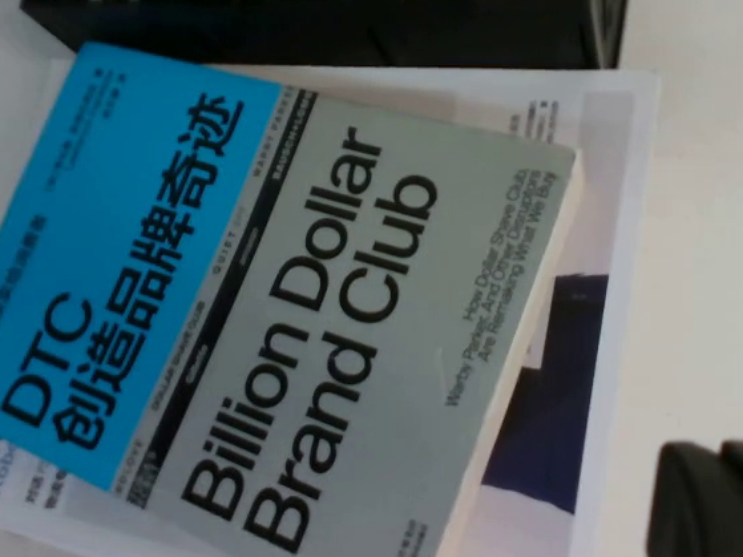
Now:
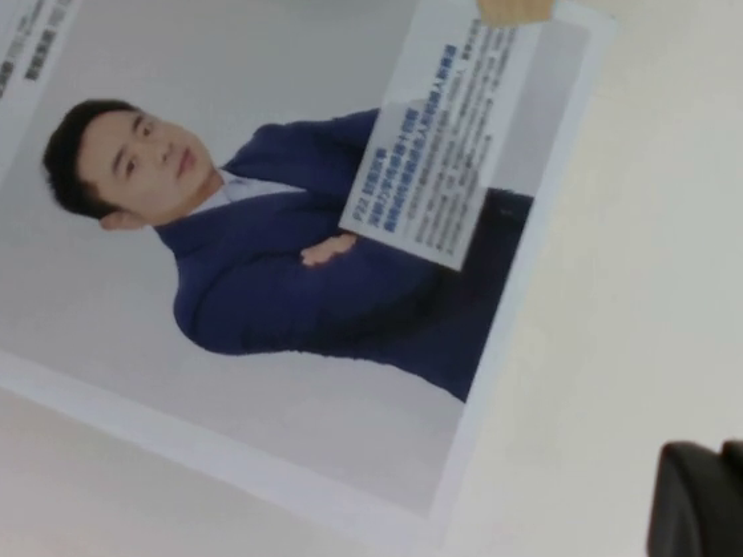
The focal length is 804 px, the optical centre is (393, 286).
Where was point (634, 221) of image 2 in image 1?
out of view
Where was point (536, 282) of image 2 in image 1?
[650, 368]
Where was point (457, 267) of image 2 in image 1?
[539, 365]
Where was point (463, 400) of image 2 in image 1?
[571, 513]
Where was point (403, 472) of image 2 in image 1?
out of view
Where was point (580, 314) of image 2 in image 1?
[710, 394]
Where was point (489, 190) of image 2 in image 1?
[555, 278]
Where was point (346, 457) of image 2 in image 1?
out of view
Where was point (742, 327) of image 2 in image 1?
out of view
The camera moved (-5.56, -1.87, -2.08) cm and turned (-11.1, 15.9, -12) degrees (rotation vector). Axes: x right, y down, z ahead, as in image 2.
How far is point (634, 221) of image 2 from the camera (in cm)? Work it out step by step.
Same point in image 1: out of view, so can't triangulate
Estimated depth: about 36.2 cm
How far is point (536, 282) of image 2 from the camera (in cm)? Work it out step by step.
Same point in image 1: (650, 368)
Lens distortion: small
With the camera's turn undone = (650, 368) rotated by (11.1, -15.9, 12) degrees = (414, 238)
Disparity in x = 414 - 536 = -122 px
Pixels from centre = 414 - 393 = 21 px
Depth = (focal length * move right - pixels from centre * move ahead) / disparity = (804 * (-5.56) - 21 * (-2.08)) / (-122) = (-4470.24 - (-43.68)) / (-122) = -4426.56 / (-122) = 36.3 cm
